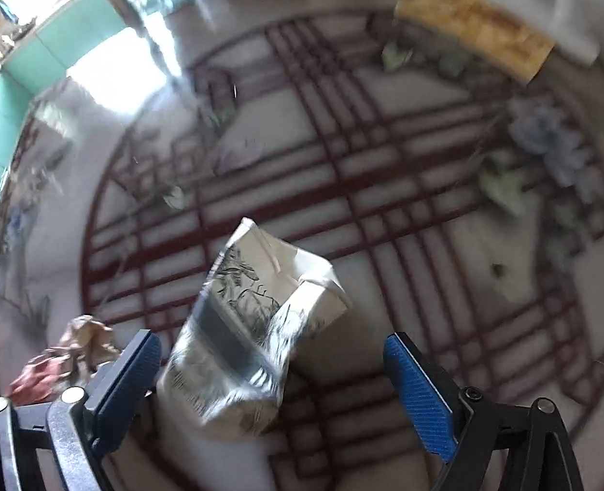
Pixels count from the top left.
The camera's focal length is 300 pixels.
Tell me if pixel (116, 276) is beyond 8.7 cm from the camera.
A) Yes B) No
A
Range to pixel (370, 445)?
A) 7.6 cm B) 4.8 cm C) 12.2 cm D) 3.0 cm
C
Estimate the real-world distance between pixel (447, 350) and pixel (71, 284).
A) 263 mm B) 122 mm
A
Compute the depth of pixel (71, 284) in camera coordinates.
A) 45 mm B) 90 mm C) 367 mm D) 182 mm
D
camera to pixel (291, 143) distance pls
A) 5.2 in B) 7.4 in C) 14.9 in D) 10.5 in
B
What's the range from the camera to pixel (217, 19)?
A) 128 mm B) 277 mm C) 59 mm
B
